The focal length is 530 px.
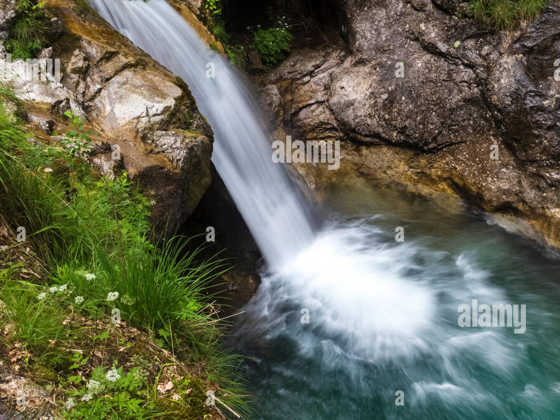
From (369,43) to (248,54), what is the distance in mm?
1920

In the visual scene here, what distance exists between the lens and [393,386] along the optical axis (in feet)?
15.7

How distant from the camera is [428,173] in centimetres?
723

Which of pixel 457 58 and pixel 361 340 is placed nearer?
pixel 361 340

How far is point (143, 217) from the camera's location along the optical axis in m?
4.40

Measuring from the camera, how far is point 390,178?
7429 mm

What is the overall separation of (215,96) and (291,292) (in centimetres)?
264

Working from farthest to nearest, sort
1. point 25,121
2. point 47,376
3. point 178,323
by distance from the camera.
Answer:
point 25,121
point 178,323
point 47,376

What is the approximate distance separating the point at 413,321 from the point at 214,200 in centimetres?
249

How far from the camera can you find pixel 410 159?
7.37 meters

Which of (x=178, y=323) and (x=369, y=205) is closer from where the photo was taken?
(x=178, y=323)

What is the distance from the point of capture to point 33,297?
329 centimetres

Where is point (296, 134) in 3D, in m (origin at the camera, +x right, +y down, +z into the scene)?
(0.25, -1.15, 7.85)

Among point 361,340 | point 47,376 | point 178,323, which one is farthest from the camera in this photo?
point 361,340

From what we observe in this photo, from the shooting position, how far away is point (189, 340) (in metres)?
3.65

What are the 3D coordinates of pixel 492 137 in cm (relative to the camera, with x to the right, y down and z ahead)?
(282, -96, 679)

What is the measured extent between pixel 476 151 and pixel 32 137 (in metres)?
5.36

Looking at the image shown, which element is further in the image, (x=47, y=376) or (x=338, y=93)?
(x=338, y=93)

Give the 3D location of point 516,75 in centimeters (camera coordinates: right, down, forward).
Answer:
(299, -170, 644)

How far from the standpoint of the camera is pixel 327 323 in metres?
5.54

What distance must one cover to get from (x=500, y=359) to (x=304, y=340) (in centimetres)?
190

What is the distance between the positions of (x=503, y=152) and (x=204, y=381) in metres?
5.14

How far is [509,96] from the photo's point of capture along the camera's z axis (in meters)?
6.49
